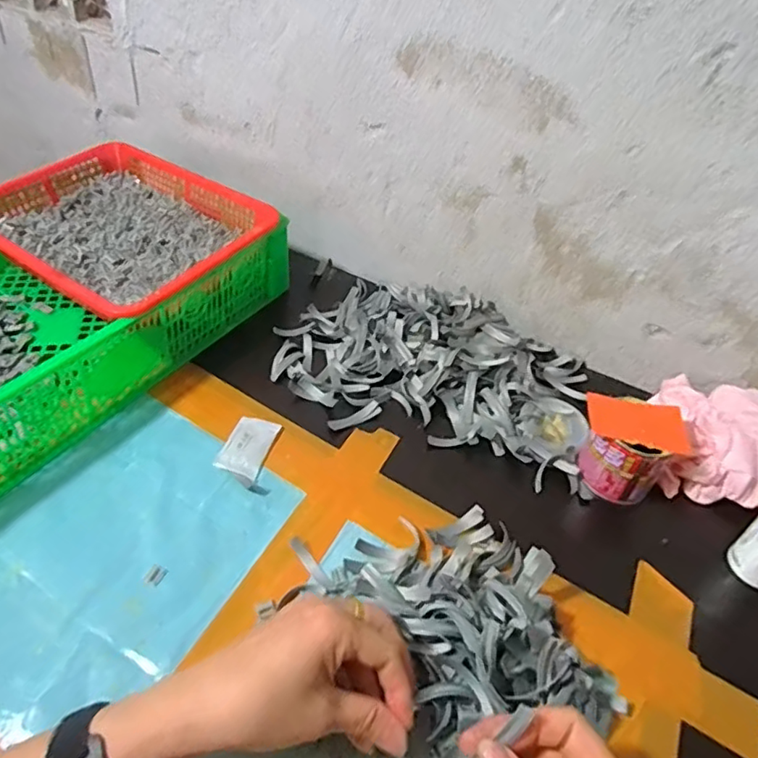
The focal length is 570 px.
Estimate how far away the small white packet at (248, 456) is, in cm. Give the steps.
Edges: (275, 423), (244, 486)
Physical span ≈ 6.5 cm
Span in pixels = √((275 − 244)² + (486 − 423)²) = 70 px
Distance from the camera = focal length × physical span ÷ span in pixels = 570 × 6.5 ÷ 70 = 52.9 cm
